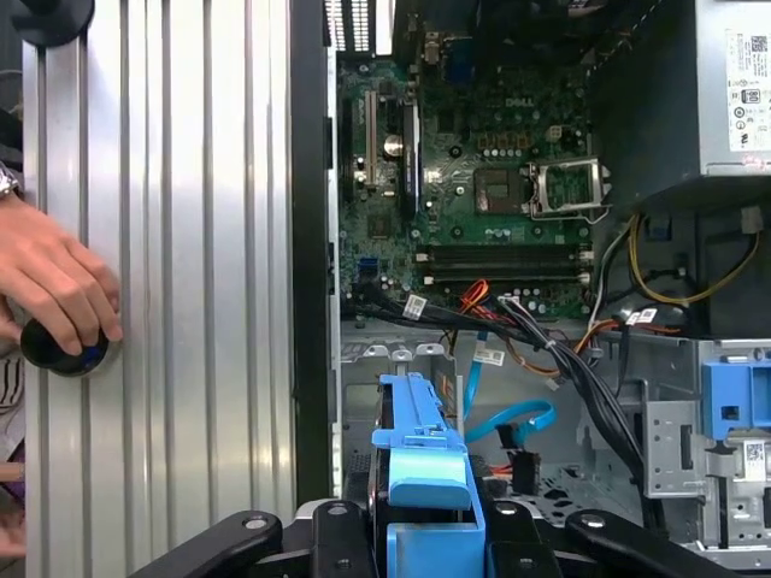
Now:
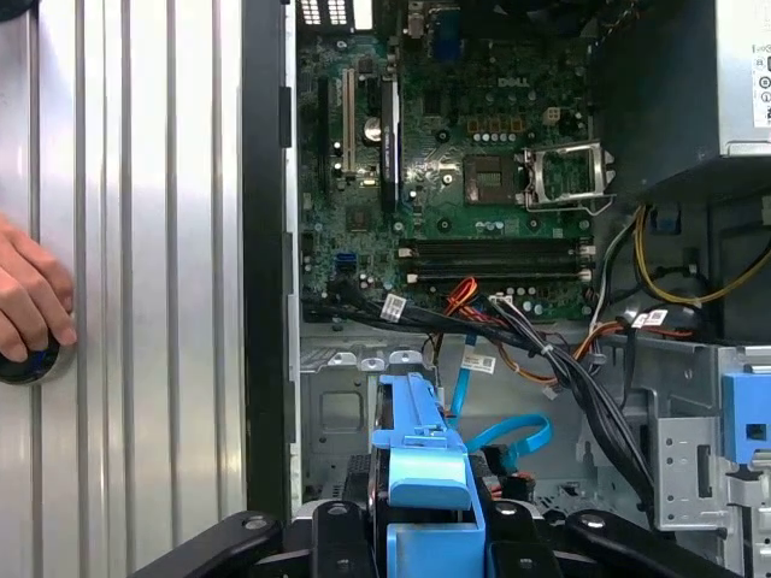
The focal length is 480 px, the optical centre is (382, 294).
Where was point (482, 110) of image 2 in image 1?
[491, 128]
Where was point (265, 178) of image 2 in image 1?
[311, 196]
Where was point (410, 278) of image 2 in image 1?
[427, 280]
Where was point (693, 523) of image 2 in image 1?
[676, 491]
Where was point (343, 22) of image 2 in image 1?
[366, 49]
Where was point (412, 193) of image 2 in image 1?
[428, 203]
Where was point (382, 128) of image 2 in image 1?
[403, 146]
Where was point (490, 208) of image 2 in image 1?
[499, 217]
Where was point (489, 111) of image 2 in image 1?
[498, 129]
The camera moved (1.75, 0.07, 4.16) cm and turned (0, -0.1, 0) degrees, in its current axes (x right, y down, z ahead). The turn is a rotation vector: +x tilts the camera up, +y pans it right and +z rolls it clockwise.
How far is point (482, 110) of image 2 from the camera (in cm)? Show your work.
Match in image 1: (491, 128)
Lens distortion: small
Without the rotation = (491, 128) rotated by (0, 0.1, 0) degrees = (492, 128)
Shift in y = 128 − 110 = 18 px
Pixels from centre = 128 − 294 = -166 px
Depth = (focal length × move down − pixels from centre × move ahead) / shift = (480 × 0.07 − (-166) × 4.16) / 18 = (33.6 − (-690.56)) / 18 = 724.16 / 18 = 40.2 cm
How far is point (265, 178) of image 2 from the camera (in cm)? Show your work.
Match in image 1: (311, 196)
Lens distortion: small
Without the rotation = (311, 196) rotated by (0, 0.1, 0) degrees = (312, 196)
Shift in x = 312 − 265 = 47 px
Pixels from centre = 312 − 382 = -70 px
Depth = (focal length × move right − pixels from centre × move ahead) / shift = (480 × 1.75 − (-70) × 4.16) / 47 = (840 − (-291.2)) / 47 = 1131.2 / 47 = 24.1 cm
